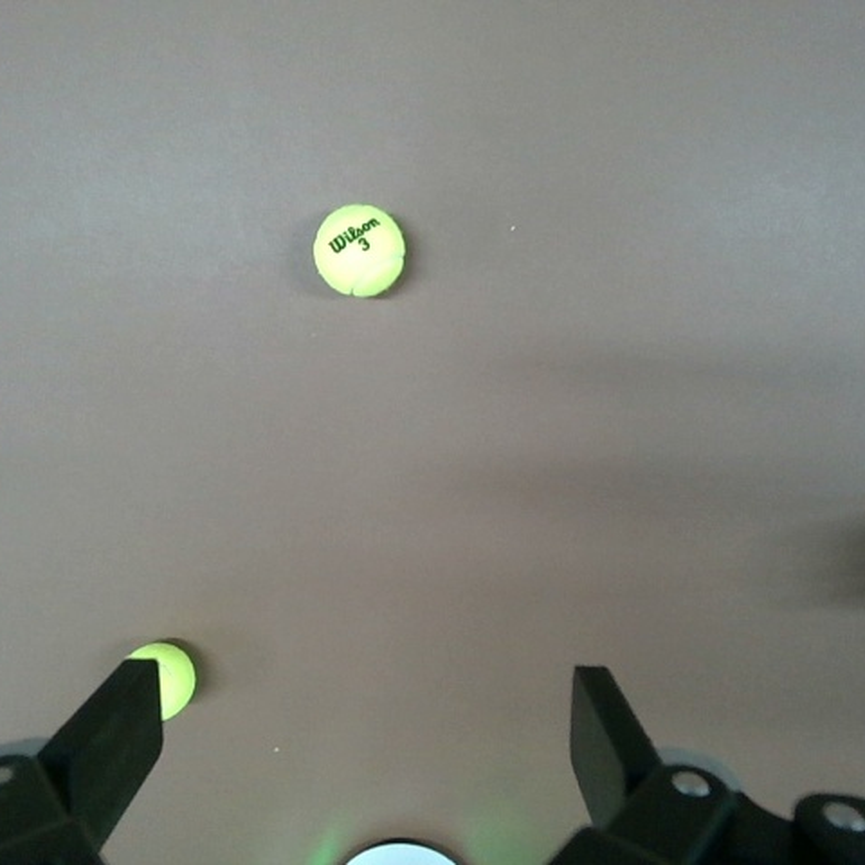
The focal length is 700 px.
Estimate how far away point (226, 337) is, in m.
0.59
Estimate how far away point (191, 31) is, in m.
0.53
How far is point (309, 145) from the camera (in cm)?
54.9
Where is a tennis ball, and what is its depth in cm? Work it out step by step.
Pixel: (359, 244)
Opposite edges: (359, 204), (359, 296)
Apparent span = 296 - 204 = 92 px
Physical span ≈ 6.7 cm
Distance from the camera = focal length * physical span / apparent span = 700 * 6.7 / 92 = 51.0 cm
